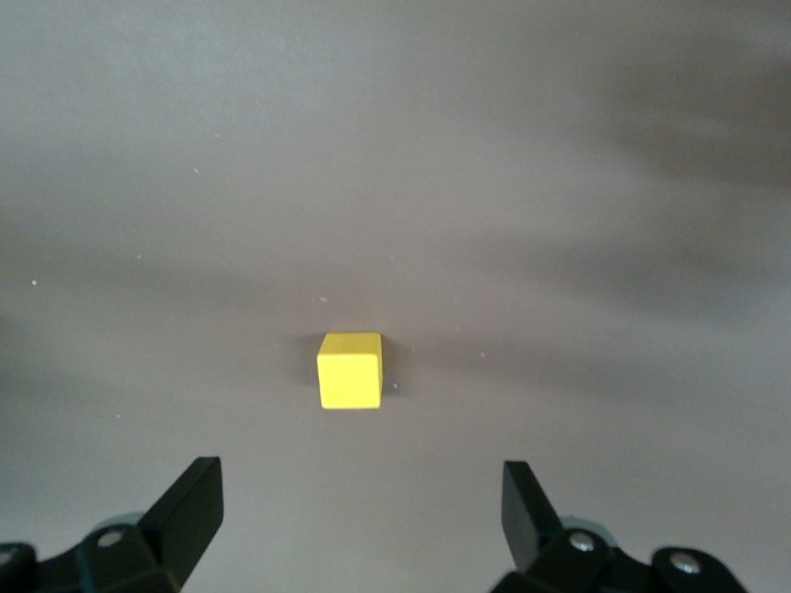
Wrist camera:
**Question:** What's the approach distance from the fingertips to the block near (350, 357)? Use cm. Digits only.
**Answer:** 22.4

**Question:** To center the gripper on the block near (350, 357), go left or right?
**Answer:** left

